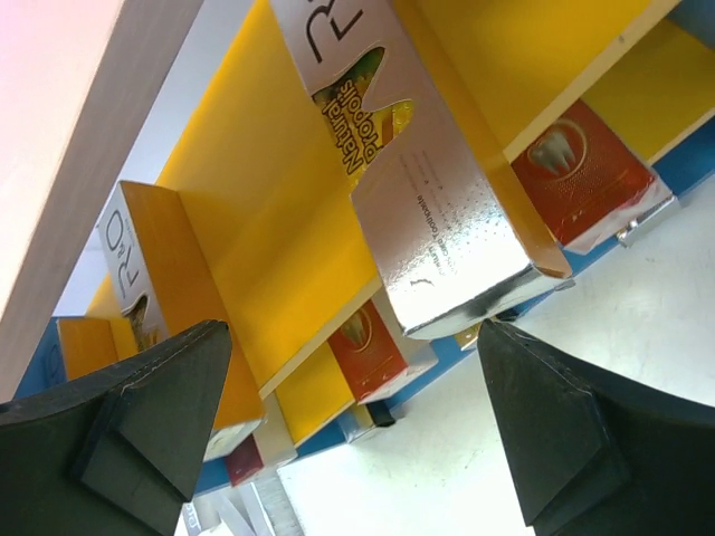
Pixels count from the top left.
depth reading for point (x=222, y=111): 29.3cm
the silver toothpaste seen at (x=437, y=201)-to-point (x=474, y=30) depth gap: 3.4cm
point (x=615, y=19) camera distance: 14.1cm
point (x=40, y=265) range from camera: 10.8cm
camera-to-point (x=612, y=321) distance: 37.5cm
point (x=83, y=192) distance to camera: 9.7cm
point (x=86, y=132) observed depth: 8.7cm
